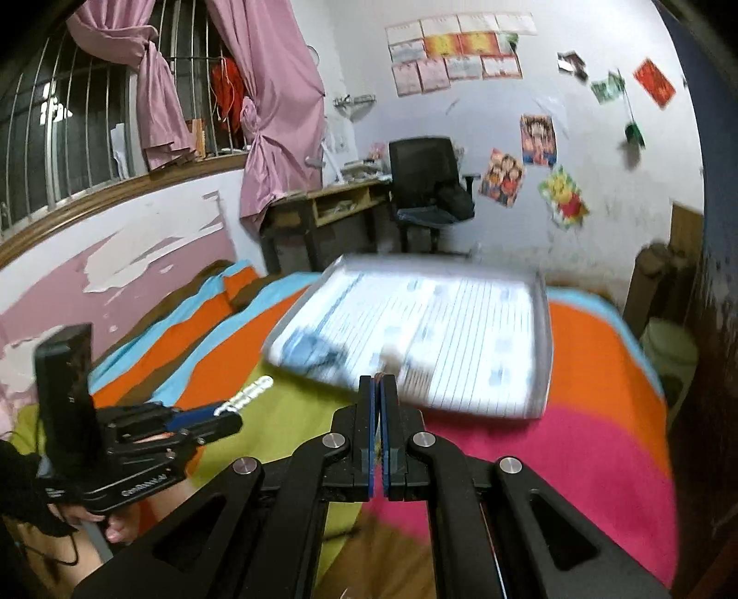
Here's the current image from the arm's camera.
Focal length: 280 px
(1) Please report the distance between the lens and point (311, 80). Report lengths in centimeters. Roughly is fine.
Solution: 132cm.
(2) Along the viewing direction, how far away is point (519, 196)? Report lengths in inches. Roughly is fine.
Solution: 67in.
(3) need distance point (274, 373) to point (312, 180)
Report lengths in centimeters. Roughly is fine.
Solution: 156cm.
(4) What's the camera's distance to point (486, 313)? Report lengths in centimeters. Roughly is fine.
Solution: 36cm.
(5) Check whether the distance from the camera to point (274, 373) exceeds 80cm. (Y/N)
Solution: N.
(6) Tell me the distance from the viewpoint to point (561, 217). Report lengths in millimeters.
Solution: 1599mm.
